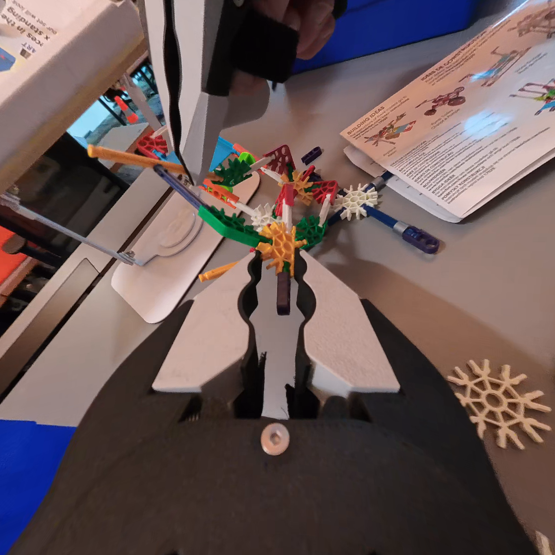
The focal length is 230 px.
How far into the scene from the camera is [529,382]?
11.4 centimetres

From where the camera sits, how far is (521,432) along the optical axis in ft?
0.356

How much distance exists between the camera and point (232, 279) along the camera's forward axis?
106mm

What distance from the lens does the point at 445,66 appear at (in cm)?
21.3

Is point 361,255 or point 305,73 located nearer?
point 361,255

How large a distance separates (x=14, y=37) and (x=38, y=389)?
1.191ft

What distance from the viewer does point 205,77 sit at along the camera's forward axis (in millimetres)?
110

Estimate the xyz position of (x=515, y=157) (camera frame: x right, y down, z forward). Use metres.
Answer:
(0.151, -0.076, 0.147)

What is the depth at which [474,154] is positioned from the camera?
0.531 ft

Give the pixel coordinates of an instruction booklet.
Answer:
[468, 120]

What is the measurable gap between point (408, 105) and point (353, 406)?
0.261 meters

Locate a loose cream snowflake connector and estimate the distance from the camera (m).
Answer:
(498, 405), 0.115 m

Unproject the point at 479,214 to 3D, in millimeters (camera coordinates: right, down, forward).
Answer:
(139, -43, 160)

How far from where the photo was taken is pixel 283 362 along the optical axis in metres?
0.173

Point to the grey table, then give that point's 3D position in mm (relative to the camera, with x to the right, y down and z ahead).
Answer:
(450, 300), at (107, 14, 145)

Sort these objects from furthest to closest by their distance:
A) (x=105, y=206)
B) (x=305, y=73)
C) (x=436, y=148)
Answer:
(x=105, y=206)
(x=305, y=73)
(x=436, y=148)

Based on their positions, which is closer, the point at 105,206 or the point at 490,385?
the point at 490,385

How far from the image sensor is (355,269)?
18.2 centimetres

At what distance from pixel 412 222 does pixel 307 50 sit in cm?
14.0

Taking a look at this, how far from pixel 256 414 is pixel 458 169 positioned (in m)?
0.222
